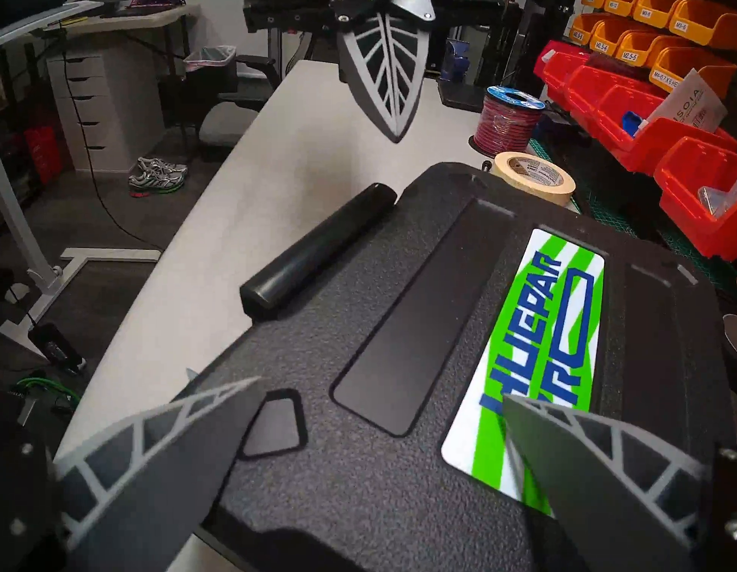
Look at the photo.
1. If you measured from the camera, would the surface at (532, 46) or the black handle @ (321, 250) be closer?
The black handle @ (321, 250).
2. What's the depth to the surface at (267, 302)? A rough figure will do.
Around 13 cm.
3. Please report the distance between the lens and the surface at (90, 145). A rough figure will do.
Around 191 cm.
4. the surface at (560, 91) further than 30 cm from cam
Yes.
5. Let me know the depth of the surface at (154, 203). A rough figure will do.
Around 183 cm.
6. I'm wondering how far the black handle @ (321, 250) is from the surface at (267, 302). A rough figure will do.
Around 4 cm.
7. Give the range difference of the surface at (125, 46) relative to the surface at (702, 124). A rough figure will do.
Around 138 cm.
